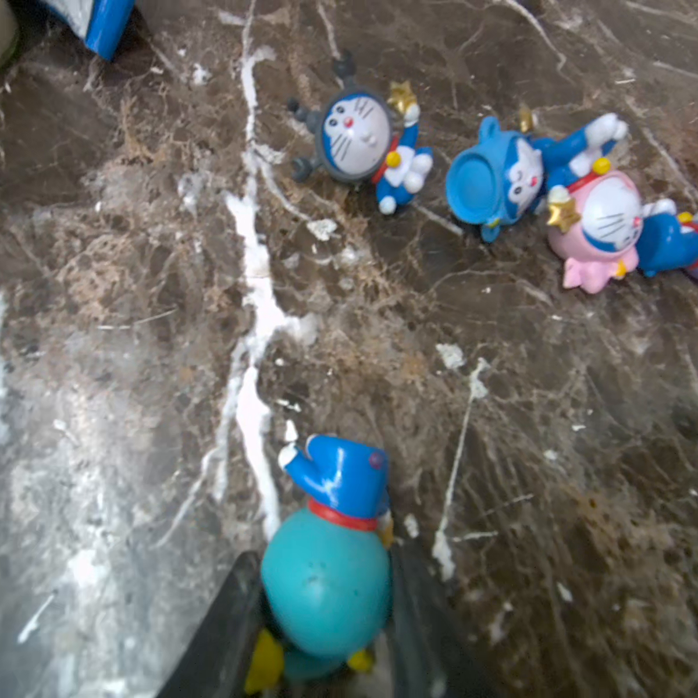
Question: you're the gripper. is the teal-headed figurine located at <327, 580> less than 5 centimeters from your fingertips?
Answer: yes

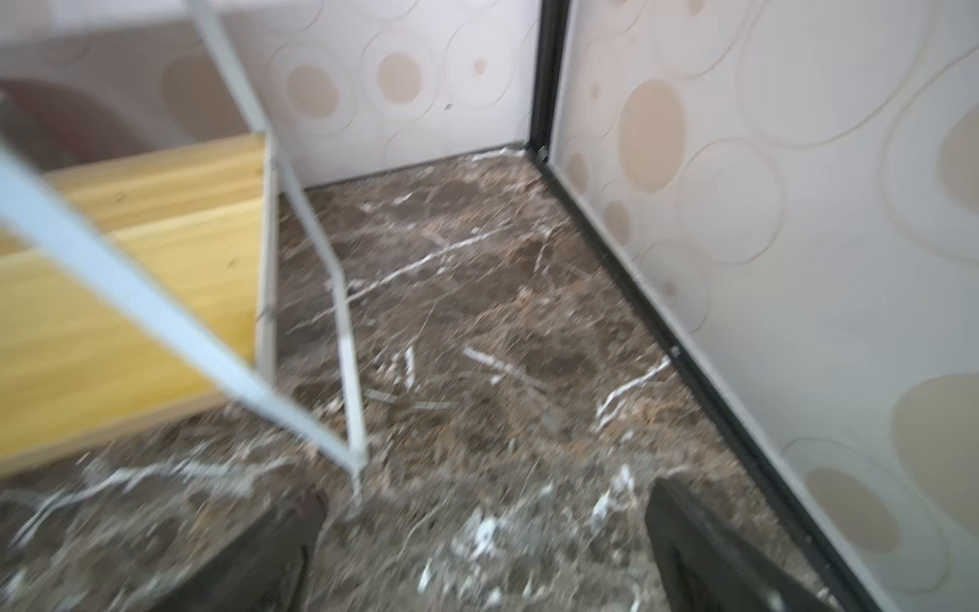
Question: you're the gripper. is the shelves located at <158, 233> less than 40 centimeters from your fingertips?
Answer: yes

